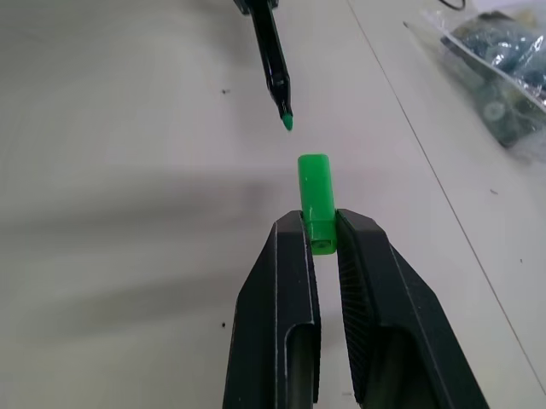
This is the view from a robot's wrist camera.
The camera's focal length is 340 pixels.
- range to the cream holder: can't see any cream holder
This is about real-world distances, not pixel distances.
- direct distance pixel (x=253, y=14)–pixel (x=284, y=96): 5.6cm
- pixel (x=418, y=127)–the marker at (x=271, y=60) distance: 21.4cm
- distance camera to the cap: 10.1cm
